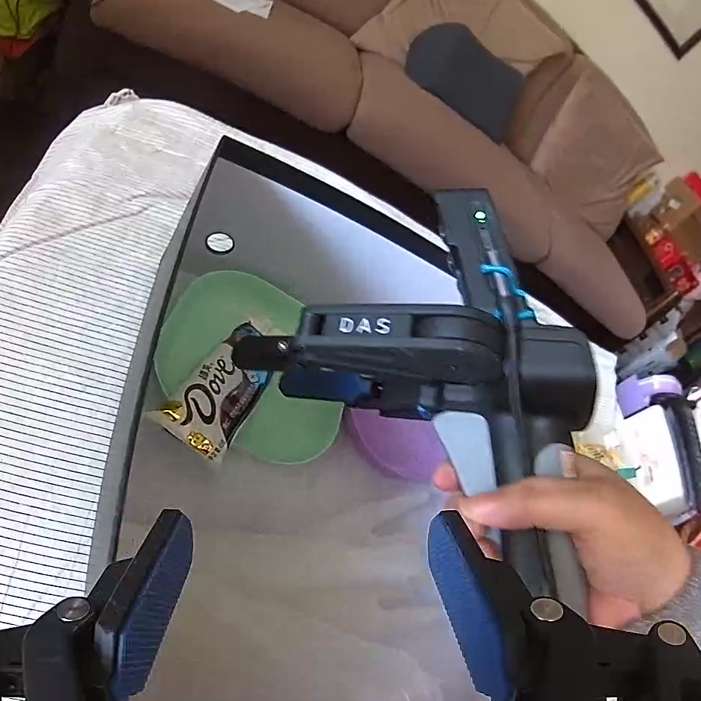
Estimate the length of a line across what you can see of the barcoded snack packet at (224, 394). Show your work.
Real size ≈ 4.1 cm
Edge pixels: (198, 367), (246, 417)
Size in pixels = √((246 - 198)² + (417 - 367)²) = 69 px
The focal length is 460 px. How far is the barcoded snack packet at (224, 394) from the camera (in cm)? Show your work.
Distance from the camera = focal length · real size / size in pixels = 460 · 4.1 / 69 = 27.3 cm
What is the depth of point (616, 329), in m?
1.280
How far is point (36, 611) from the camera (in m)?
0.179
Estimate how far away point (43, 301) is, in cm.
25.1
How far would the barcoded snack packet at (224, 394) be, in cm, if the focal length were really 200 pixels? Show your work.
Distance from the camera = focal length · real size / size in pixels = 200 · 4.1 / 69 = 11.9 cm
